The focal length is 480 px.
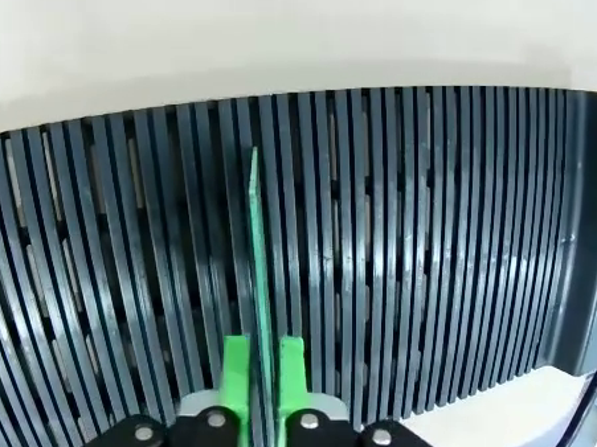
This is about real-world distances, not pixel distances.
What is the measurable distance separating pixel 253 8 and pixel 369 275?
0.428 feet

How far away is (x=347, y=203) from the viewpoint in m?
0.201

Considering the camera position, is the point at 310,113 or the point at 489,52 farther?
the point at 489,52

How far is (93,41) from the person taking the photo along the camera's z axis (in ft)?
0.559

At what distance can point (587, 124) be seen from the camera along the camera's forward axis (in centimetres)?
23.4

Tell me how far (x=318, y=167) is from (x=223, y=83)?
5.3 centimetres

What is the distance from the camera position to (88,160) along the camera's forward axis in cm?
16.5

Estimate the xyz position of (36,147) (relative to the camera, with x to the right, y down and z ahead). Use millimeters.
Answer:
(-96, -29, 155)

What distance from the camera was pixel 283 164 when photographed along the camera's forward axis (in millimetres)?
188

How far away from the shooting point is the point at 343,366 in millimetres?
225

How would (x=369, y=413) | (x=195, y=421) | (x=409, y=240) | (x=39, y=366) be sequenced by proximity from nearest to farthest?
(x=195, y=421) < (x=39, y=366) < (x=409, y=240) < (x=369, y=413)

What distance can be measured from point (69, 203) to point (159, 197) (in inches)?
1.39

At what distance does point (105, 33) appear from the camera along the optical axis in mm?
171

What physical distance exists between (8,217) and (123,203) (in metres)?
0.046

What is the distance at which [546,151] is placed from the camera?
233mm

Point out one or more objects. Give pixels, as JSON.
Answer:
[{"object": "bcb", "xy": [256, 236]}]

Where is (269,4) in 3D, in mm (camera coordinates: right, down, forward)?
(-11, -94, 189)

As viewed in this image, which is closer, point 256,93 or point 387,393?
point 256,93
